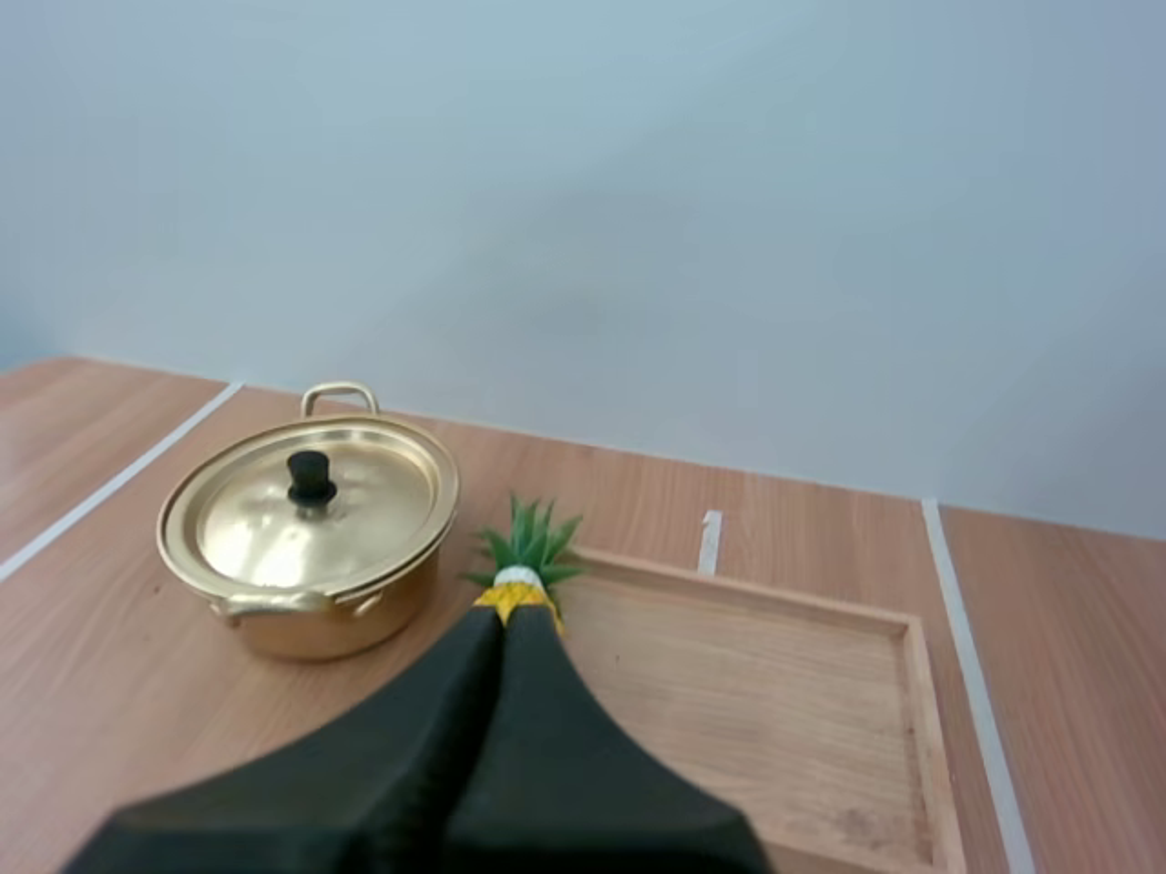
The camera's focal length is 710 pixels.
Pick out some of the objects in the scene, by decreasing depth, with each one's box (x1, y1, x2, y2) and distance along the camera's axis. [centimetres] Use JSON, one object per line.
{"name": "gold metal pot", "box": [157, 382, 459, 659], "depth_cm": 39.1}
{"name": "wooden tray", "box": [561, 550, 966, 874], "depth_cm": 38.2}

